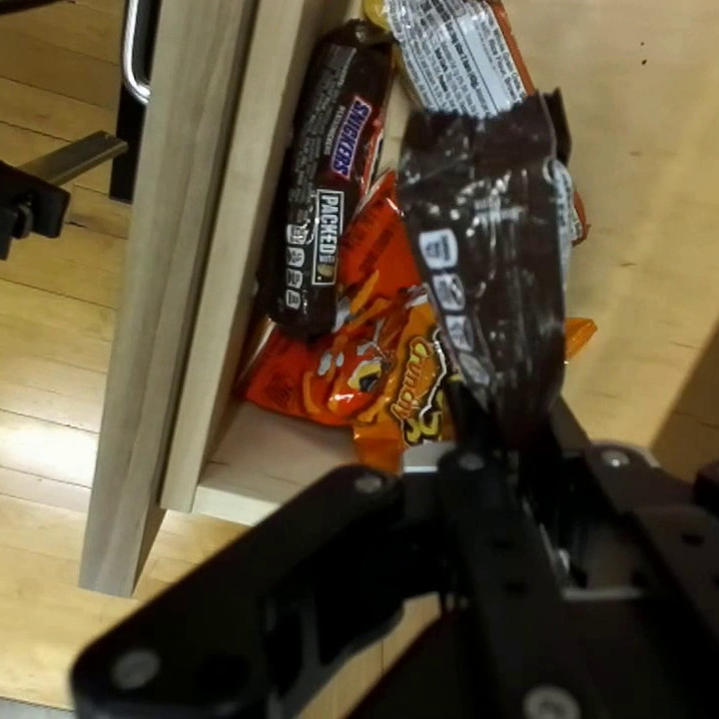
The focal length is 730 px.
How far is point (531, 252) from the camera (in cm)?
12.6
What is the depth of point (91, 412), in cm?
125.0
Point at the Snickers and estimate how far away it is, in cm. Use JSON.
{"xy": [332, 190], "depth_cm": 28.2}
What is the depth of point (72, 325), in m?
1.18
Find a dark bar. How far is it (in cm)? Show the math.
Pixel: (492, 249)
Edges: (482, 115), (493, 416)
Size in pixels = sqrt((493 - 482)^2 + (416 - 115)^2) = 301 px
Physical size: about 5.4 cm
Depth = focal length * physical size / size in pixels = 730 * 5.4 / 301 = 13.1 cm
